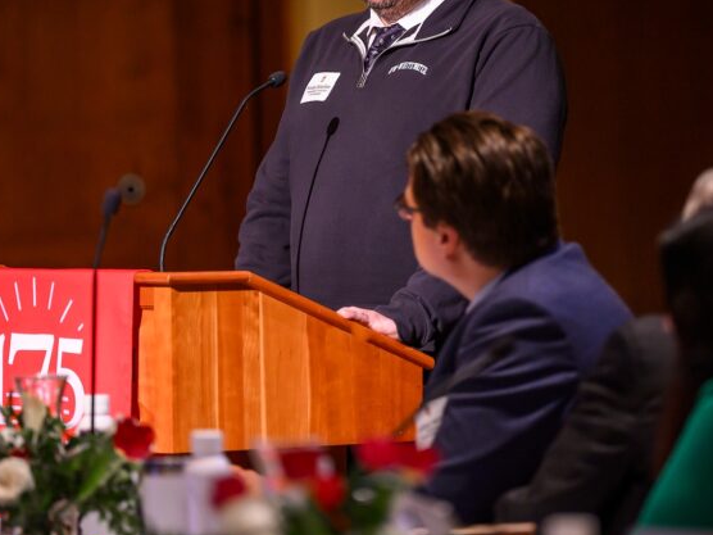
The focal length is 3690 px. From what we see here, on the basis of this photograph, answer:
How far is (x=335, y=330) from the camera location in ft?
19.2

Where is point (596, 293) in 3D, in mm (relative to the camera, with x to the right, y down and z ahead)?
(341, 36, 5237)

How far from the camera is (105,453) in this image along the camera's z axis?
4995 mm

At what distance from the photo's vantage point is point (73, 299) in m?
5.89

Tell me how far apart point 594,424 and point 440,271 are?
69cm

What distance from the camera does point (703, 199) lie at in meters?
5.17

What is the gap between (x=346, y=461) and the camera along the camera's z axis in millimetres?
6111

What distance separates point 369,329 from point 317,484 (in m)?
2.65

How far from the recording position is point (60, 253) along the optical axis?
13.0 m

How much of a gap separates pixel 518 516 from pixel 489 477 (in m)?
0.29

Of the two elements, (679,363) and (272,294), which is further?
(272,294)

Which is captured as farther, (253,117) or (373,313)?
(253,117)

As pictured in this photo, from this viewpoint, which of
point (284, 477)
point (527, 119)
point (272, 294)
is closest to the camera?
point (284, 477)

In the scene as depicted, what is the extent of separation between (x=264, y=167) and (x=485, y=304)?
2814 millimetres

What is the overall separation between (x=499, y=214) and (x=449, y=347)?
218mm

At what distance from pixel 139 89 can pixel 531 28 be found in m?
5.91

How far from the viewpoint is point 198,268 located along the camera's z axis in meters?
13.5

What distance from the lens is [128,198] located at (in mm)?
5312

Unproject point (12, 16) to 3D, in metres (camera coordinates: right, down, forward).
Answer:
(-1.20, -0.88, 12.89)

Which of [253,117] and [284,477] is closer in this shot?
[284,477]

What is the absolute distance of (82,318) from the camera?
231 inches

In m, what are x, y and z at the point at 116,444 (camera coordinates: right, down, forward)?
(-0.33, 0.24, 5.12)

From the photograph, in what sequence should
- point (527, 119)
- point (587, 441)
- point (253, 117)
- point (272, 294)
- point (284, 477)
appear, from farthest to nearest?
point (253, 117) → point (527, 119) → point (272, 294) → point (587, 441) → point (284, 477)
